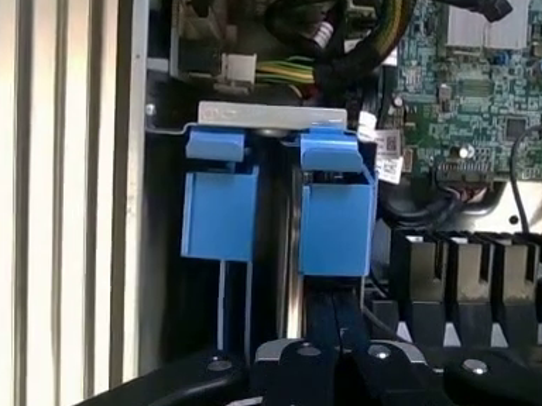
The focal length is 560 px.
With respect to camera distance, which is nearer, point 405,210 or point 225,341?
point 225,341

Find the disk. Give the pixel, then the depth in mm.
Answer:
(335,229), 167 mm

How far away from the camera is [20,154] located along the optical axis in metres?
0.316

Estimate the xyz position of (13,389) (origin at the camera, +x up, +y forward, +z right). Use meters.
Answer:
(-0.109, 0.339, -0.151)

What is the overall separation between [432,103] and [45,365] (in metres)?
0.269

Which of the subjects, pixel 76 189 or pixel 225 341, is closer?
pixel 225 341

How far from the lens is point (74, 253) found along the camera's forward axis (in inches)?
12.84

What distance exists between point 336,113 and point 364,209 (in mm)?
30

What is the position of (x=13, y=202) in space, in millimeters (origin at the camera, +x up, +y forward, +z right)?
(1, 320, -146)

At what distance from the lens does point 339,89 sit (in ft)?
0.763

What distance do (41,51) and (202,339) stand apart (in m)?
0.192

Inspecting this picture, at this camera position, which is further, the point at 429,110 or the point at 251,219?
the point at 429,110

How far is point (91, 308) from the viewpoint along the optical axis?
0.332m

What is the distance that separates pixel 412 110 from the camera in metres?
0.298

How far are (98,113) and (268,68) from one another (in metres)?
0.133

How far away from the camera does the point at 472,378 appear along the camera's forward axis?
10.2cm

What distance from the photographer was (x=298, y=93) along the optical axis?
23.8cm

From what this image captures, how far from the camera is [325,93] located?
234 mm
